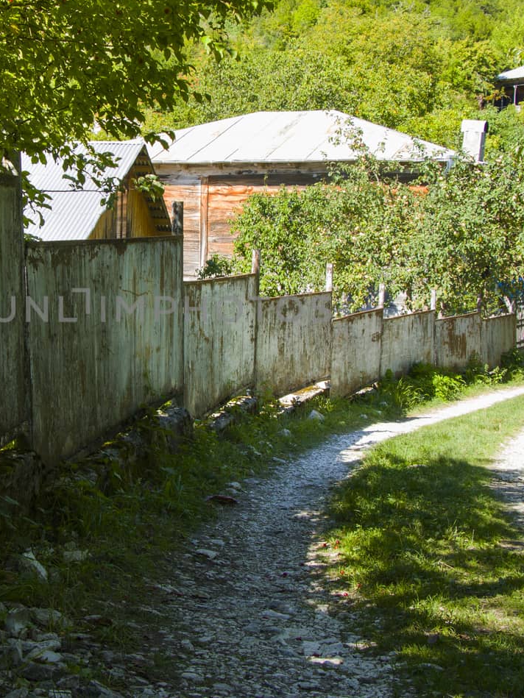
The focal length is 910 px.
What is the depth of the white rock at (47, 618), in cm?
411.7
